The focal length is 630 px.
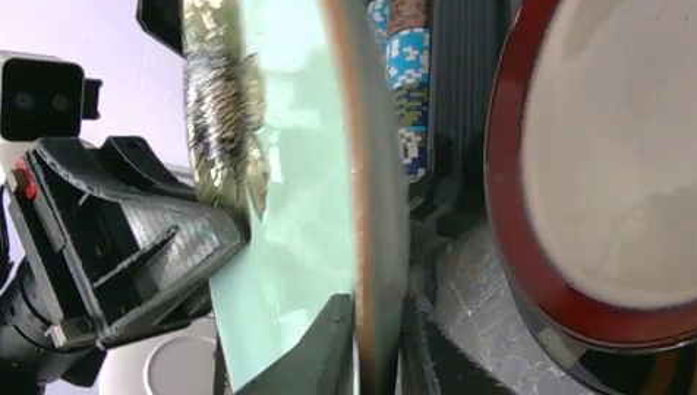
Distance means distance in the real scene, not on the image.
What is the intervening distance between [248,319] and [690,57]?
18.4 cm

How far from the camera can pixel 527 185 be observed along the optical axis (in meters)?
0.30

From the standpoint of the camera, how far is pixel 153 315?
275 millimetres

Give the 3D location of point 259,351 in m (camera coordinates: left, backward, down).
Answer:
(0.031, -0.221, 0.054)

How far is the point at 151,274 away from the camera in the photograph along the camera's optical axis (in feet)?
0.90

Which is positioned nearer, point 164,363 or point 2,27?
point 164,363

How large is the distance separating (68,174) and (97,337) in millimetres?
73

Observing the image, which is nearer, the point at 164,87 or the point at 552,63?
the point at 552,63

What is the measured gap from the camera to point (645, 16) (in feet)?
0.80

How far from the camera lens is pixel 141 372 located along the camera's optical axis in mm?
687

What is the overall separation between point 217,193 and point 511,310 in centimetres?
17.8

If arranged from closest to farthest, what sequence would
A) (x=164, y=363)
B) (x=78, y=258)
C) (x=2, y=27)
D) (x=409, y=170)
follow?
(x=78, y=258), (x=409, y=170), (x=164, y=363), (x=2, y=27)

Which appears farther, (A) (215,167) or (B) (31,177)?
(B) (31,177)

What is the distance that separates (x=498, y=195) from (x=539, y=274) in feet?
0.17

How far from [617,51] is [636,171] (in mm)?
56

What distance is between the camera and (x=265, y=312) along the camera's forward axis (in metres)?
0.22

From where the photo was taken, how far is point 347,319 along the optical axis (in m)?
0.12

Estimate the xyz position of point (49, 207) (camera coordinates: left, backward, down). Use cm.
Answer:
(13.4, -29.1, 0.5)

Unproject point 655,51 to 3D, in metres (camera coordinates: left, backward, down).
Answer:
(-0.117, -0.237, -0.055)

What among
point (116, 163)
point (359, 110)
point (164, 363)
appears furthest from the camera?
point (164, 363)

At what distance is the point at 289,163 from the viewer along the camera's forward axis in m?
0.20

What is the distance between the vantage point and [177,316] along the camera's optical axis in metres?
0.30

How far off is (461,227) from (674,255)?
0.579 ft
